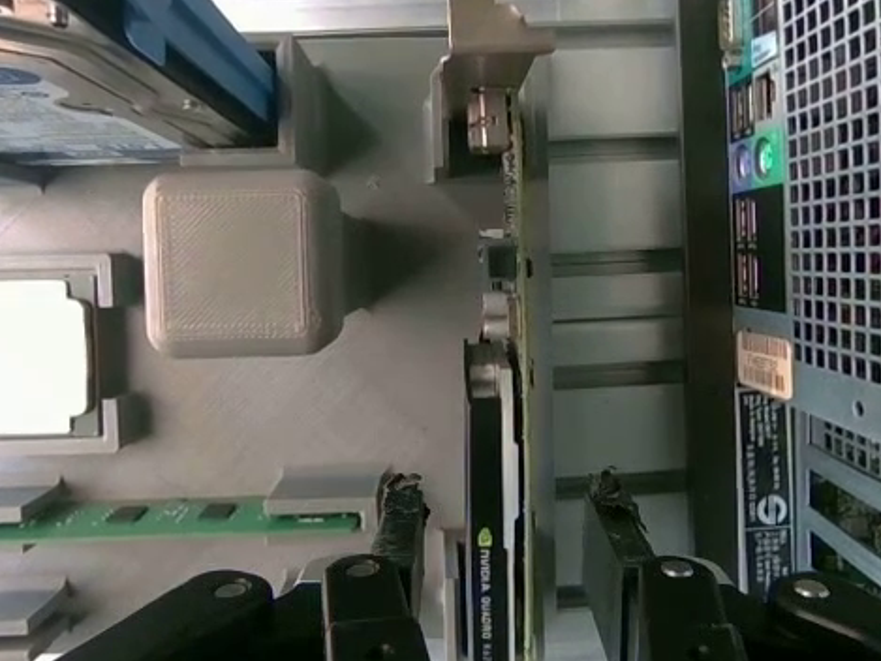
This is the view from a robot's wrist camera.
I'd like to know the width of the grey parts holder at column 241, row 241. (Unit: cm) 3.0 centimetres
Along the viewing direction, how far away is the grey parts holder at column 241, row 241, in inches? 4.4 inches
